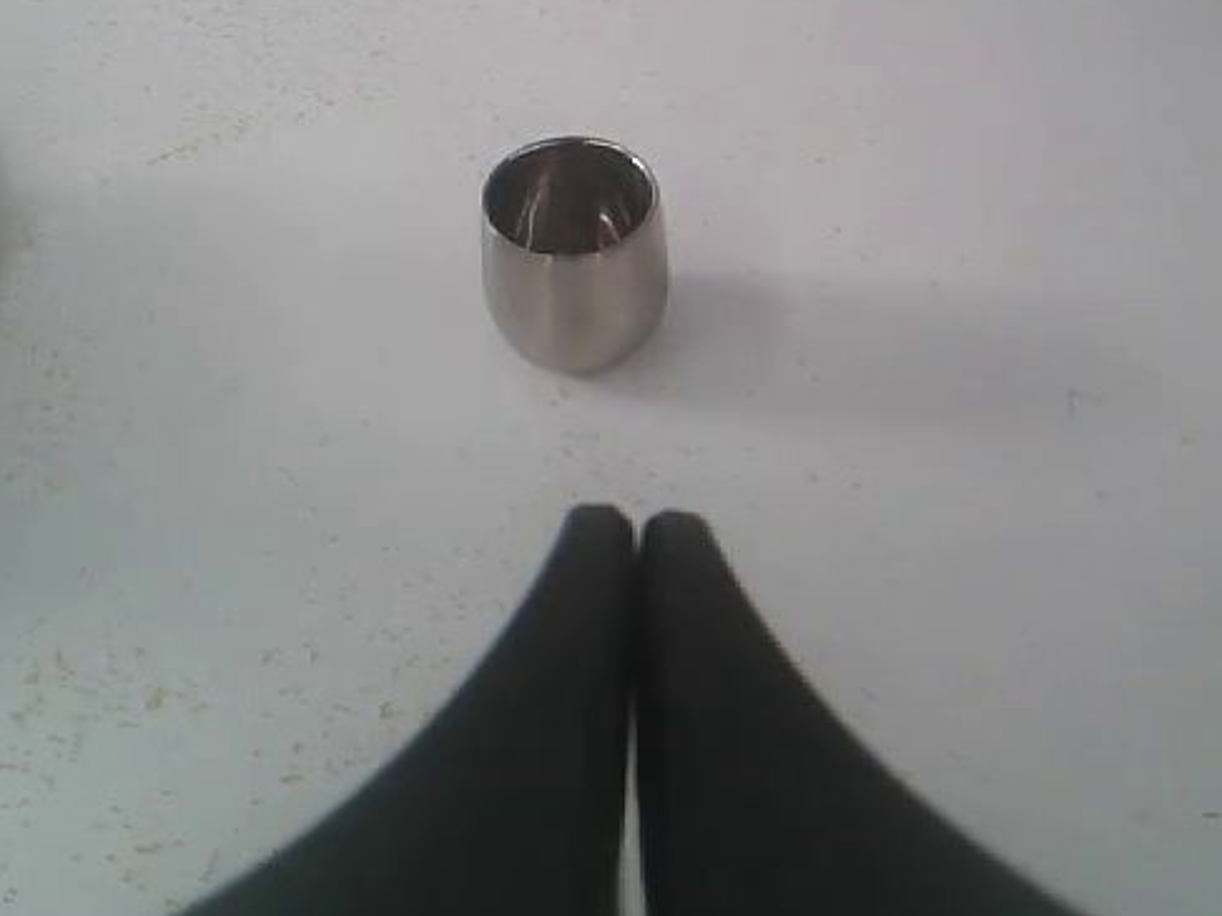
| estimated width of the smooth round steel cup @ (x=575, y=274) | 7 centimetres |
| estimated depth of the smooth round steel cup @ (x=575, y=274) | 45 centimetres |
